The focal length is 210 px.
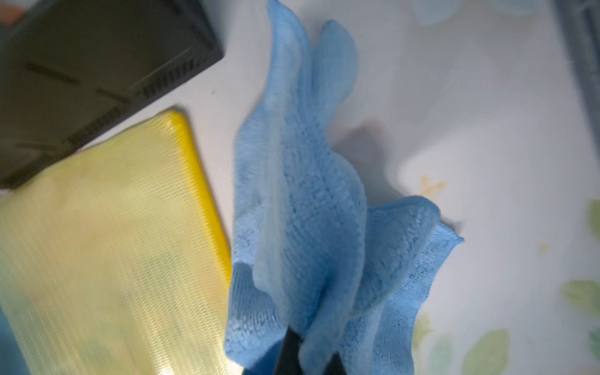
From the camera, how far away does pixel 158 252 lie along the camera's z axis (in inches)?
7.92

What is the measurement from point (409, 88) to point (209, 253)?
21.7 cm

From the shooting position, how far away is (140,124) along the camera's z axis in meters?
0.191

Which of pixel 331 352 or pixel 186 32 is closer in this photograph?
pixel 331 352

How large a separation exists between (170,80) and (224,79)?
4.1cm

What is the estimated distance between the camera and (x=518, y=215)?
16.8cm

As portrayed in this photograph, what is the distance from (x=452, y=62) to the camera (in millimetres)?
164

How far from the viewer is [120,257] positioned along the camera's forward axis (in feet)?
0.679

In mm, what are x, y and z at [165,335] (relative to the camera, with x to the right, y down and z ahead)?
(-136, 133, 209)

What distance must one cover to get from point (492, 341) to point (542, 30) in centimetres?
23.2

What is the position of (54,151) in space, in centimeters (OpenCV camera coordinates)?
(-22.4, -3.4, 19.0)

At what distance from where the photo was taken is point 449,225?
6.79 inches

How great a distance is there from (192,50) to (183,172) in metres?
0.093

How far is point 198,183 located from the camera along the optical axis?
0.622 ft

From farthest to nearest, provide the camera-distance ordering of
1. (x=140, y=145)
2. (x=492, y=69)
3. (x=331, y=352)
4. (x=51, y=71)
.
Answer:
1. (x=140, y=145)
2. (x=492, y=69)
3. (x=51, y=71)
4. (x=331, y=352)

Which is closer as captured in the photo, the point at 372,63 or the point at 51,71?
the point at 51,71

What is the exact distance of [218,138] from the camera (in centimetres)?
18.6

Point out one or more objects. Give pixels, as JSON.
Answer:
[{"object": "blue cloth", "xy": [302, 211]}]
